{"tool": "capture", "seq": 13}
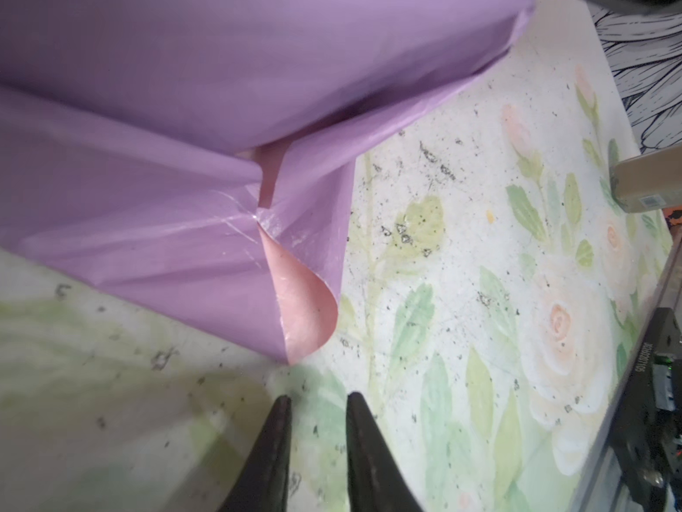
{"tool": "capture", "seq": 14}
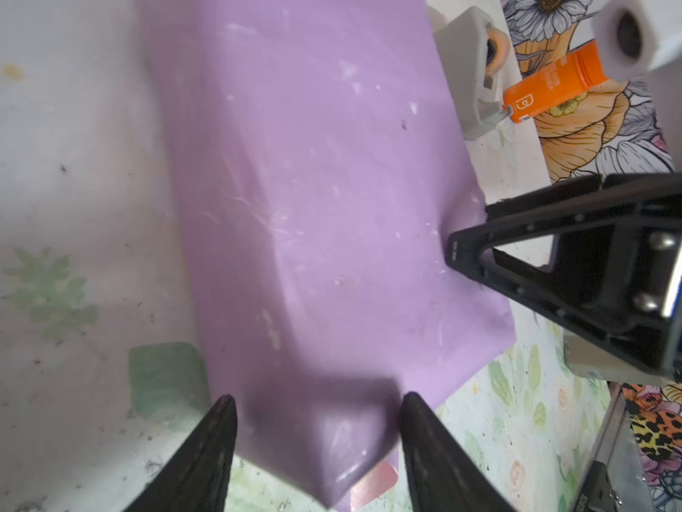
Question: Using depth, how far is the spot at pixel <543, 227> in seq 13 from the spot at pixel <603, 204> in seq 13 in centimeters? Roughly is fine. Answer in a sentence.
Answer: Taking depth into account, the spot at pixel <543, 227> in seq 13 and the spot at pixel <603, 204> in seq 13 are 14 cm apart.

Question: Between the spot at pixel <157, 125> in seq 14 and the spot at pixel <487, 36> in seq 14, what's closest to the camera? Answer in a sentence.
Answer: Comparing the spot at pixel <157, 125> in seq 14 and the spot at pixel <487, 36> in seq 14, the smaller distance from the camera belongs to the spot at pixel <157, 125> in seq 14.

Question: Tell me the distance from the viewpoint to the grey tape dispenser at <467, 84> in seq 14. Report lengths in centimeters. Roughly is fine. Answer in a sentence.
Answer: From the lens, the grey tape dispenser at <467, 84> in seq 14 is about 32 cm away.

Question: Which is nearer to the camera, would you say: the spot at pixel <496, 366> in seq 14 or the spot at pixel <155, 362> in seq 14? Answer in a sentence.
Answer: Measured from the camera, the closer of the spot at pixel <496, 366> in seq 14 and the spot at pixel <155, 362> in seq 14 is the spot at pixel <155, 362> in seq 14.

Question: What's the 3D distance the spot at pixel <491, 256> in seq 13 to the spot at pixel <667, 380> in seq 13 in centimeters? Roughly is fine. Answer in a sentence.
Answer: The spot at pixel <491, 256> in seq 13 and the spot at pixel <667, 380> in seq 13 are 22 cm apart.

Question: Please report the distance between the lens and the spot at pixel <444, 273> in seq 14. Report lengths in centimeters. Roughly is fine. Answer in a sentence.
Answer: The spot at pixel <444, 273> in seq 14 lies at roughly 13 cm from the camera.

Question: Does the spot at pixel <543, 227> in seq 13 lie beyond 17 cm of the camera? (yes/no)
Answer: yes

